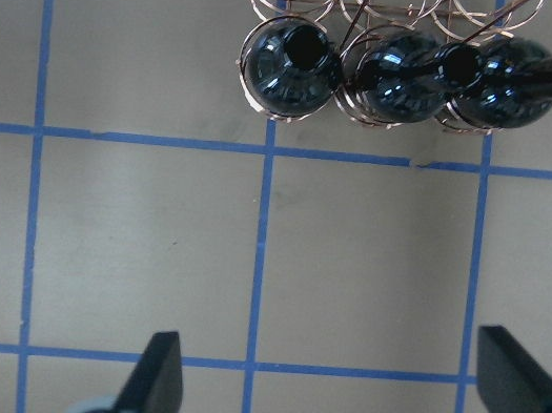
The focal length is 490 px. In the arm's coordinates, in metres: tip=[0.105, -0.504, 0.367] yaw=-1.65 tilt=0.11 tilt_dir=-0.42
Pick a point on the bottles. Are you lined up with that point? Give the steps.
Bottles: at (402, 86)
Where the gripper would land: (289, 218)
Gap right in the picture ~ 0.073 m
Gap up in the picture ~ 0.112 m
Picture right, in the arm's axes = (cos(yaw), sin(yaw)) = (cos(-1.65), sin(-1.65)) = (-0.079, -0.997)
Picture up, in the arm's axes = (-sin(yaw), cos(yaw)) = (0.997, -0.079)
Move = gap right * picture right + gap up * picture up = 0.073 * (-0.079, -0.997) + 0.112 * (0.997, -0.079) = (0.106, -0.082) m
New position = tip + move = (0.105, -0.504) + (0.106, -0.082) = (0.211, -0.586) m
Distance to move = sqrt(0.106**2 + (-0.082)**2) = 0.134 m
Lined up (within 0.02 m)? 0.134 >= 0.02, so no
